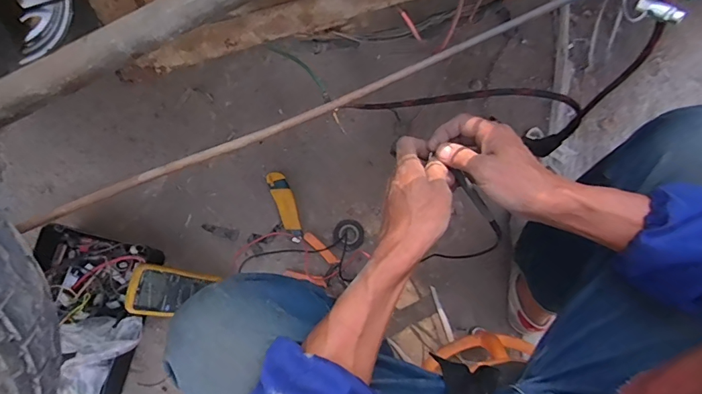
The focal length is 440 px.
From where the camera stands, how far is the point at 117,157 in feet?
3.073

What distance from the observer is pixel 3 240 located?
22.4cm

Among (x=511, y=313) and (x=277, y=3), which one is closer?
(x=277, y=3)

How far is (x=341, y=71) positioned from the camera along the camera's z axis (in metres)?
1.002

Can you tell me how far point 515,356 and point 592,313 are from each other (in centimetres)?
36.6

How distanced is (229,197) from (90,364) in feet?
1.265

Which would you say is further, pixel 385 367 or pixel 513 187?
pixel 385 367

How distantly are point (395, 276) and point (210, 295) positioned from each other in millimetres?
185

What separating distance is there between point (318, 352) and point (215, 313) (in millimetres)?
112

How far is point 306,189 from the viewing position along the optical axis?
94.1cm

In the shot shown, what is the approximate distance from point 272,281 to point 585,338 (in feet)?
1.170

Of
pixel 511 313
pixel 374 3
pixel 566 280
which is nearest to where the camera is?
pixel 374 3

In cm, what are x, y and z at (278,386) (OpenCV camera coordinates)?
(-5.9, 15.5, 35.5)

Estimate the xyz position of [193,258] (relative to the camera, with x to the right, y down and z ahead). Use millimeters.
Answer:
(-336, 131, 930)

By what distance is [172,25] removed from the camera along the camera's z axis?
281 mm

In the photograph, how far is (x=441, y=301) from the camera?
870mm

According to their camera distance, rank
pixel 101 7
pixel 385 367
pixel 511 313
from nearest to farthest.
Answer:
1. pixel 101 7
2. pixel 385 367
3. pixel 511 313

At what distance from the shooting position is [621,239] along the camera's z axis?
16.11 inches

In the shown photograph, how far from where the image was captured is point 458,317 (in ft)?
2.814

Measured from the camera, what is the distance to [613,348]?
0.476m

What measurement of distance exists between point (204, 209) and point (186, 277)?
0.164 metres

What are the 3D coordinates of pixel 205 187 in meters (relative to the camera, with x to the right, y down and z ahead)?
(-0.308, -0.019, 0.922)
